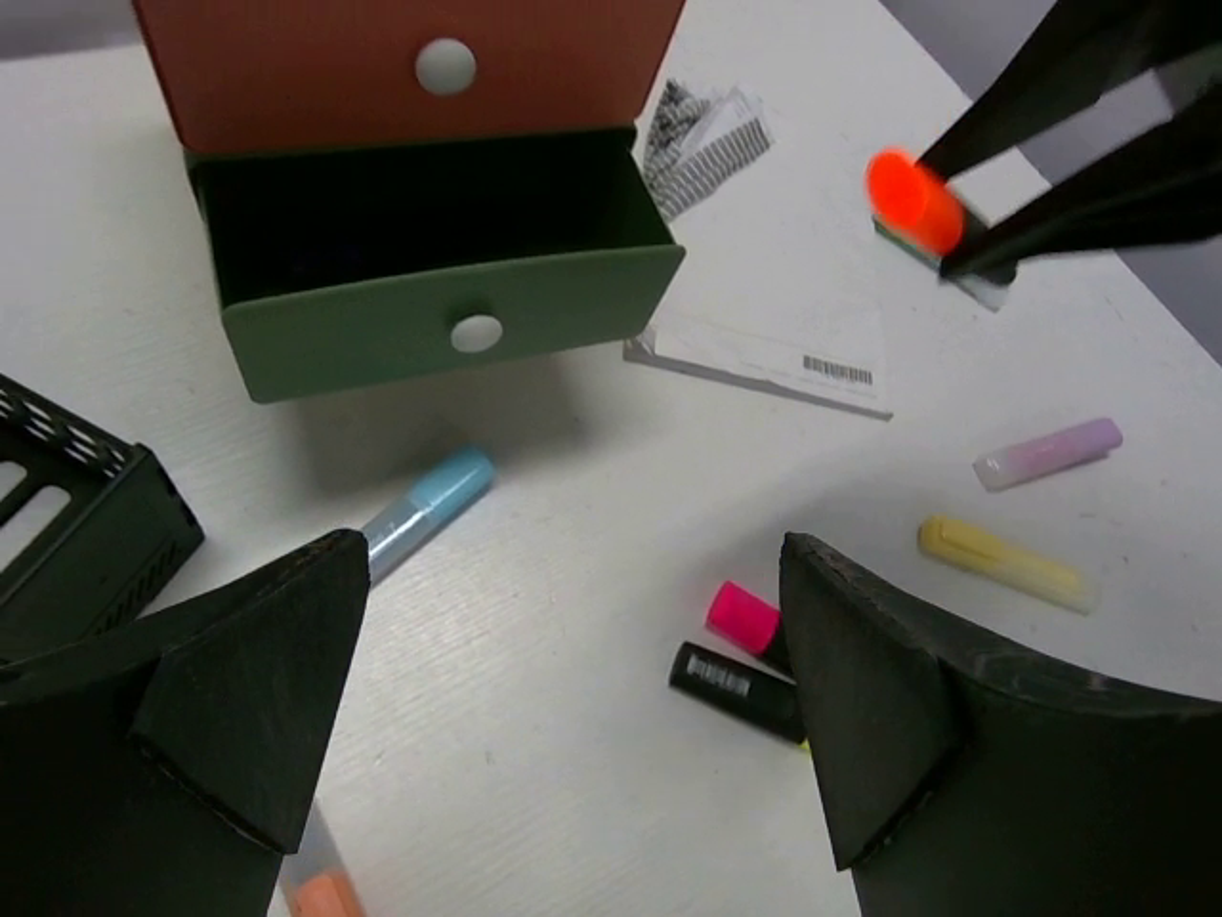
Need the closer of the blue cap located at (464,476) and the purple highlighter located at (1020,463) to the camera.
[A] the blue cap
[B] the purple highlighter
[A] the blue cap
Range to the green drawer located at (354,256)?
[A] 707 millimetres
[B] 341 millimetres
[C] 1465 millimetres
[B] 341 millimetres
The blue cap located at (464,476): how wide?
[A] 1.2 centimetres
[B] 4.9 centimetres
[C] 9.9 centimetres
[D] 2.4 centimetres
[D] 2.4 centimetres
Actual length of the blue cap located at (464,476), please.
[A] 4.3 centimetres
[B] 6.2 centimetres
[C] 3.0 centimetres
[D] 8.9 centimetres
[A] 4.3 centimetres
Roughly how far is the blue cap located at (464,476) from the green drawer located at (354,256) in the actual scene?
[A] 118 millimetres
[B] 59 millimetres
[A] 118 millimetres
